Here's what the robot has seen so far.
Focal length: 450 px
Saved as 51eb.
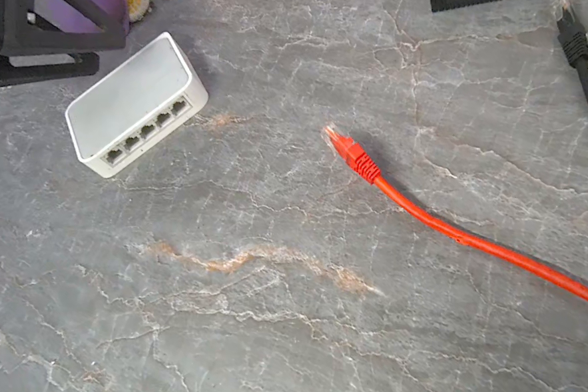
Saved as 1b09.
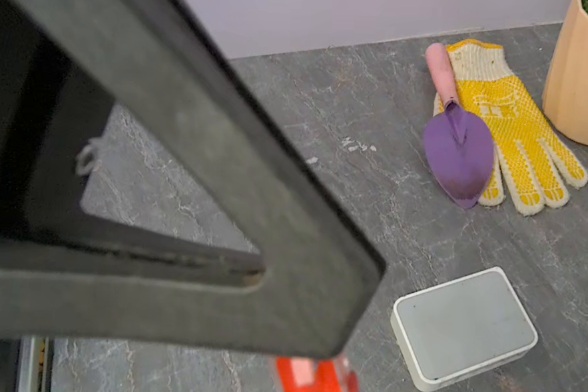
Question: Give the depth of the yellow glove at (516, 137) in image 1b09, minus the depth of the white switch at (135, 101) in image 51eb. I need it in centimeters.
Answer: 15.2

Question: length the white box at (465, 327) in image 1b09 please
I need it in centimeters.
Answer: 10.8

